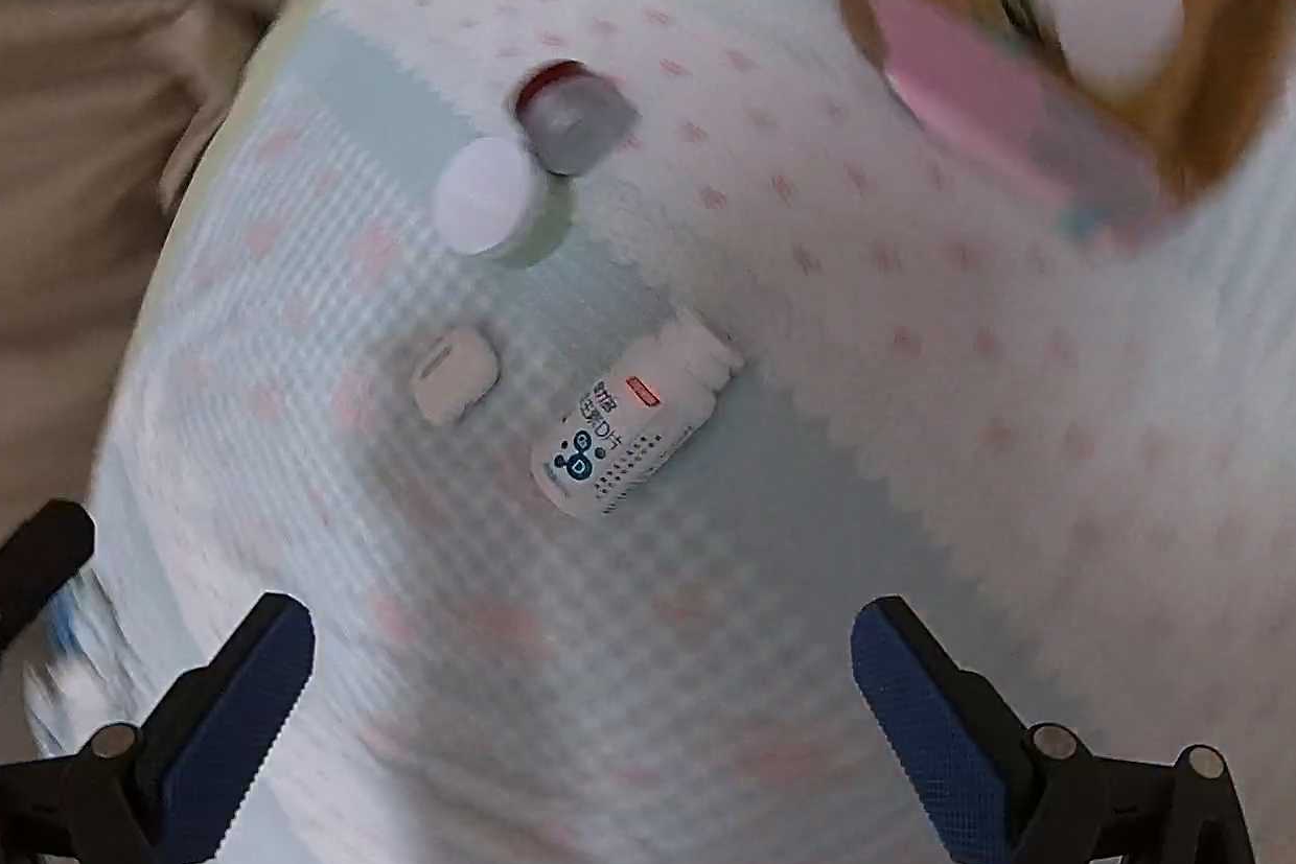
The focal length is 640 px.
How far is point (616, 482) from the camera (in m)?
0.299
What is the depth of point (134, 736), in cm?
6.4
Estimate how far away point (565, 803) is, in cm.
33.9
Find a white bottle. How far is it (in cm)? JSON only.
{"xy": [630, 421], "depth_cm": 28.4}
